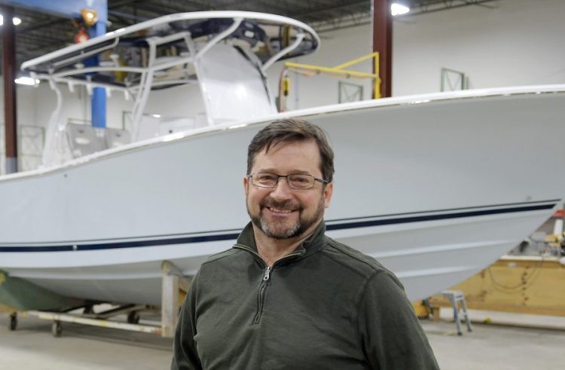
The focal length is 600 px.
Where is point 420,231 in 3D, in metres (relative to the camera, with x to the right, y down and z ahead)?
(0.80, 0.27, 3.48)

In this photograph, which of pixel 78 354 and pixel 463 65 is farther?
pixel 463 65

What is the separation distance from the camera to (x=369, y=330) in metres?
1.16

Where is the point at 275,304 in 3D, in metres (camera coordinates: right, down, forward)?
(-0.01, 0.24, 1.22)

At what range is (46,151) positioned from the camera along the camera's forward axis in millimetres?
5488

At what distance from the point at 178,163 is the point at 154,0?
41.8ft

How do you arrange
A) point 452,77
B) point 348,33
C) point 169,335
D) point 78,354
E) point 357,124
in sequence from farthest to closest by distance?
point 348,33 > point 452,77 > point 78,354 > point 169,335 > point 357,124

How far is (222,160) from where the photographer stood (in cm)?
357

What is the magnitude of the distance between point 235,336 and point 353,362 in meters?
0.25

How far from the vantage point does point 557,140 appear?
326cm

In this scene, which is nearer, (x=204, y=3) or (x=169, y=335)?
(x=169, y=335)

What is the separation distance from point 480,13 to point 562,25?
2.01 meters

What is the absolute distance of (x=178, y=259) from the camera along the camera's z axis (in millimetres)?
3932

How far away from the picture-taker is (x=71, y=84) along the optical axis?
563cm

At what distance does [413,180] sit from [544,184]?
769mm

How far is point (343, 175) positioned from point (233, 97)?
146 cm

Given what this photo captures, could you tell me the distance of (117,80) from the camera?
5.81 metres

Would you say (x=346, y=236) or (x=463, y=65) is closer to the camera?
(x=346, y=236)

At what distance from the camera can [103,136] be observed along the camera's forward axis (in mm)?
5387

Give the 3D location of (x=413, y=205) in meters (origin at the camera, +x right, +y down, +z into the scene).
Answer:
(0.75, 0.12, 3.43)

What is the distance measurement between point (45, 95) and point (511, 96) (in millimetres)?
22910

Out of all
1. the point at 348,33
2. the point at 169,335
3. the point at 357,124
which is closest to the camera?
the point at 357,124

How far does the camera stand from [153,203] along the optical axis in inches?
153
